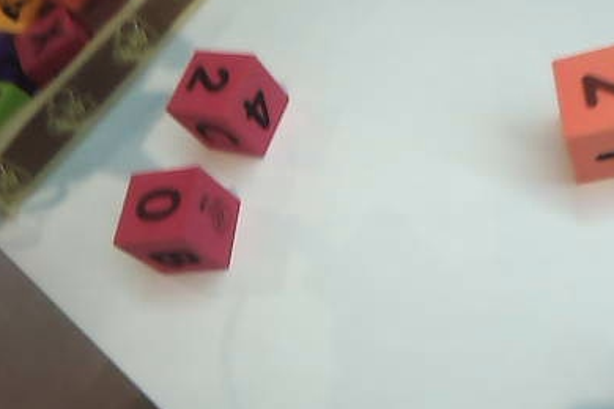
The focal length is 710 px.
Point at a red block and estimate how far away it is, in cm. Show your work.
Position in the image: (229, 101)
Edge pixels: (181, 79), (279, 121)
Size in the image = √((279 - 181)² + (121 - 79)²) = 107 px
Physical size ≈ 7.0 cm
Distance from the camera = focal length · physical size / size in the image = 710 · 7.0 / 107 = 46.4 cm
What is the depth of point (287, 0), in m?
0.56
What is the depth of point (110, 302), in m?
0.48
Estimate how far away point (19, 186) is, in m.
0.55
